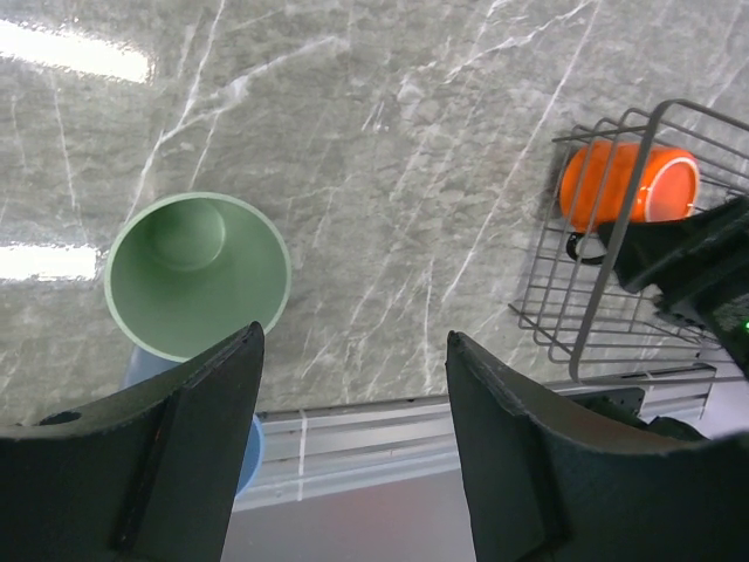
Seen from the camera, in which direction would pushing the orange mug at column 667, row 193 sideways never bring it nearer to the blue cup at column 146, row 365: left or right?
right
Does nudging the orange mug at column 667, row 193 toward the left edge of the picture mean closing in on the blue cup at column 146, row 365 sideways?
yes
